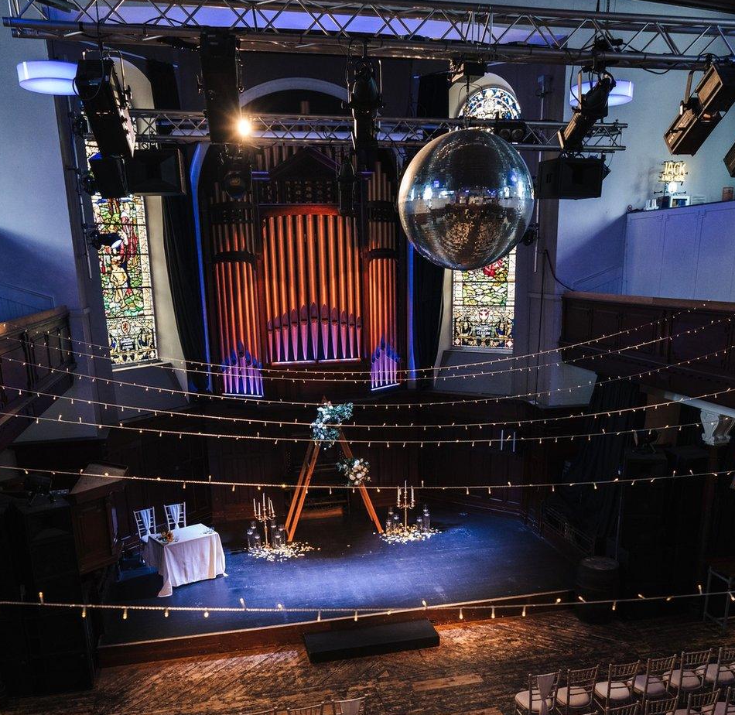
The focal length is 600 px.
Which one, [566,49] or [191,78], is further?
[191,78]

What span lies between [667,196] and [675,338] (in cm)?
303

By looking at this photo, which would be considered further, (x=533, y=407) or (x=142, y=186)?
(x=533, y=407)

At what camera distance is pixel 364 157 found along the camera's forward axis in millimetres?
6344

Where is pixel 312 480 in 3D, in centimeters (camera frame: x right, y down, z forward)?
(-94, 208, 1017)

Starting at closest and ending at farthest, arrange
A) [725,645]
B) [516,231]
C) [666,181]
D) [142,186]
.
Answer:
[516,231], [142,186], [725,645], [666,181]

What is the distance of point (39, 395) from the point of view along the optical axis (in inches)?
266

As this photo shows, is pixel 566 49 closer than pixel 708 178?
Yes

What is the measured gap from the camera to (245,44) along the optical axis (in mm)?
4845

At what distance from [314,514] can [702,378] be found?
6410 millimetres

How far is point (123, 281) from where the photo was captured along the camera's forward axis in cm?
966

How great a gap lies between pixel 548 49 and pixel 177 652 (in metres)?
7.57

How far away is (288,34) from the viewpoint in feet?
15.8

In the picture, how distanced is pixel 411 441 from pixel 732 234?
5.77m

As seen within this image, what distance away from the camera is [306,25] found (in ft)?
29.8

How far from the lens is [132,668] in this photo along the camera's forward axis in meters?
7.08

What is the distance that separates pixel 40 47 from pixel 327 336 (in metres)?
5.60

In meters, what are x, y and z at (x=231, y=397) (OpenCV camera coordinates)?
(-2.27, 0.67, 10.01)

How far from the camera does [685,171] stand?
9.56 m

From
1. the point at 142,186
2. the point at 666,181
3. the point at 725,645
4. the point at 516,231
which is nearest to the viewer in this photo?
the point at 516,231

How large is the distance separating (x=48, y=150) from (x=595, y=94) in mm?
6774

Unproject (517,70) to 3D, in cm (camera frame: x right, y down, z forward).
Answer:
(248, -473, 989)

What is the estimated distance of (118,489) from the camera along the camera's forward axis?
7555 millimetres
